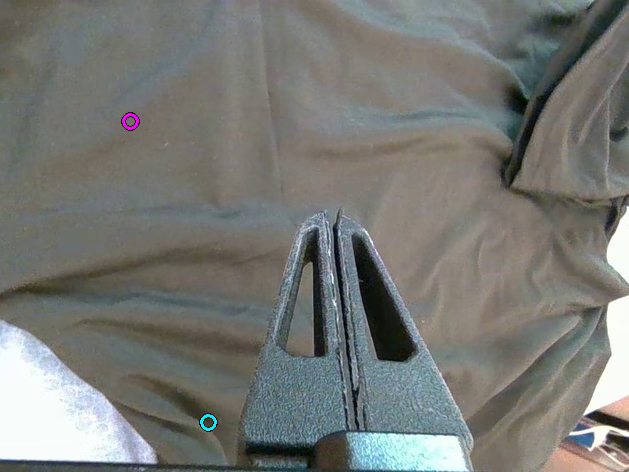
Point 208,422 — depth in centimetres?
18.8 centimetres.
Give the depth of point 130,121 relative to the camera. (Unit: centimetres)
16.1 centimetres.
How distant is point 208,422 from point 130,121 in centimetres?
13.3 centimetres.
